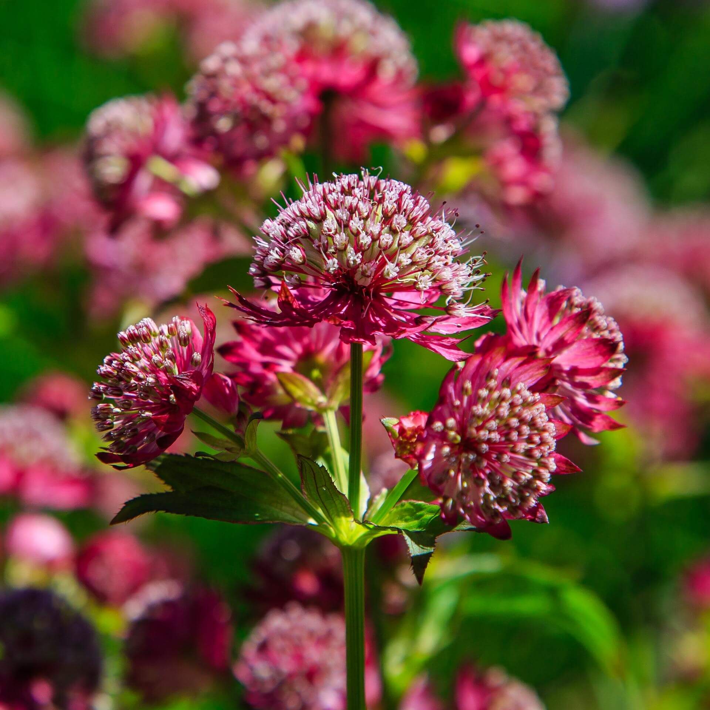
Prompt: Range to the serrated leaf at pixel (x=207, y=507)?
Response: 144 mm

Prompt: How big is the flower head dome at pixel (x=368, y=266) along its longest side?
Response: 30 mm

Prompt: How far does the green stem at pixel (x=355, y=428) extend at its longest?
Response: 20 mm

